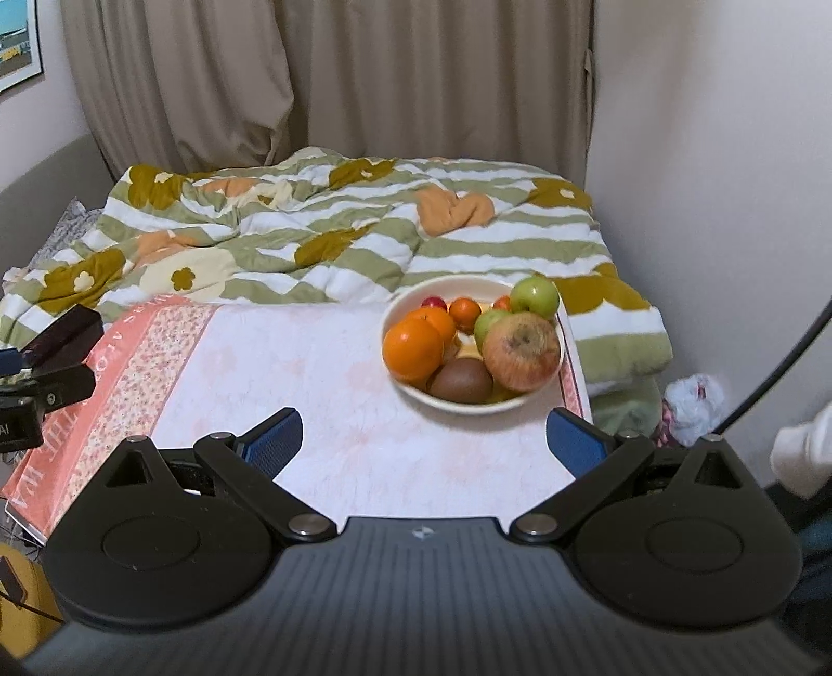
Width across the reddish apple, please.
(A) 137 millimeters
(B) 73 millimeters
B

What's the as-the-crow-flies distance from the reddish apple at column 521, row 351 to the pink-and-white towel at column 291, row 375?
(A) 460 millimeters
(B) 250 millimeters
B

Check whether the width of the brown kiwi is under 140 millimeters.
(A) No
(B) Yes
B

